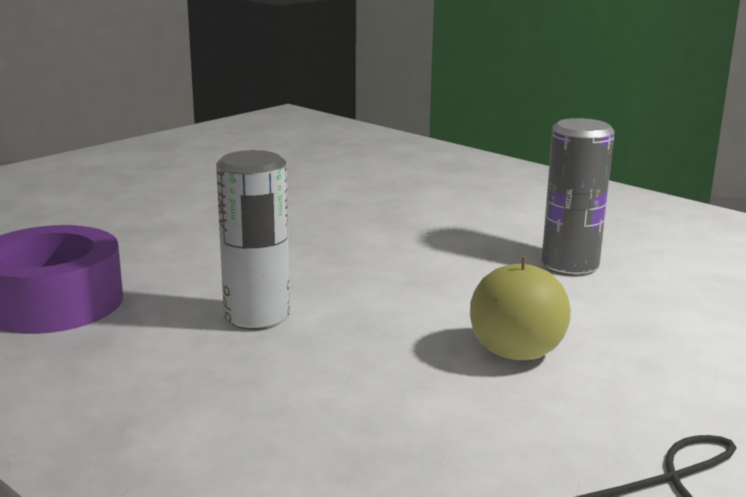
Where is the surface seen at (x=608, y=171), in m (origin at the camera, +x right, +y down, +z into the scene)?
(0.206, -0.068, 0.833)

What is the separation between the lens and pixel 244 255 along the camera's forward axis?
724mm

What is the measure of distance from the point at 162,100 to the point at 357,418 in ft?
10.580

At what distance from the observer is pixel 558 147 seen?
0.825m

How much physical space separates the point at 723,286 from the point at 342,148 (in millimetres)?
558

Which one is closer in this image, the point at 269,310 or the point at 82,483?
the point at 82,483

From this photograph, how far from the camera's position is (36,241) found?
0.809 metres

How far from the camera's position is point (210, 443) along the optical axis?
602mm

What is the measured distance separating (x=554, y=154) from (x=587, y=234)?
0.076 meters

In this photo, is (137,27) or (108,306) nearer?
(108,306)

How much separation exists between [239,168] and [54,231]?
8.30 inches

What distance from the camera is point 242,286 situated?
2.410ft

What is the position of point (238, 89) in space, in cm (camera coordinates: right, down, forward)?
(-48.6, -57.6, 345.9)

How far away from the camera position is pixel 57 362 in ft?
2.293

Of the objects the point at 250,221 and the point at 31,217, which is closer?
the point at 250,221

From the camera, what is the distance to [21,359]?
0.703 metres

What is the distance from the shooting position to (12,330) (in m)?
0.741

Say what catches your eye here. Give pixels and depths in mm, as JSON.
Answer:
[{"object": "can", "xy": [253, 238], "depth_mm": 719}]
